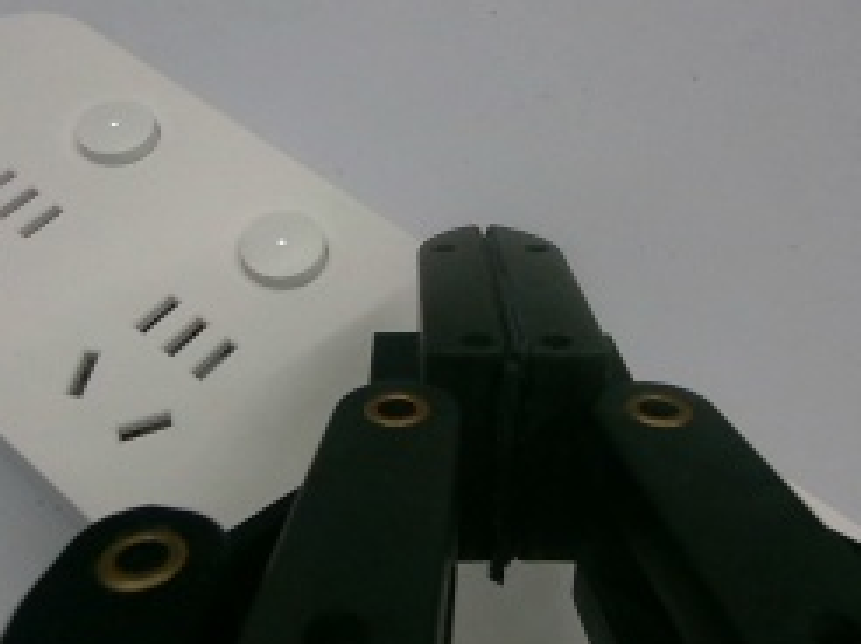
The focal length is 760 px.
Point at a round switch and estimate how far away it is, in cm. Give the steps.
Pixel: (285, 250)
Endpoints: (254, 279), (311, 222)
Apparent size = √((311 − 254)² + (279 − 222)²) = 81 px
Actual size ≈ 1.4 cm
Depth = focal length × actual size ÷ apparent size = 760 × 1.4 ÷ 81 = 13.1 cm
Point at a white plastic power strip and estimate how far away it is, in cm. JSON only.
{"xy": [61, 281], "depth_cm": 12.2}
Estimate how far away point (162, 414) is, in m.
0.110
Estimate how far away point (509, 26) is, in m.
0.214
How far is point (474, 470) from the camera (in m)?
0.083
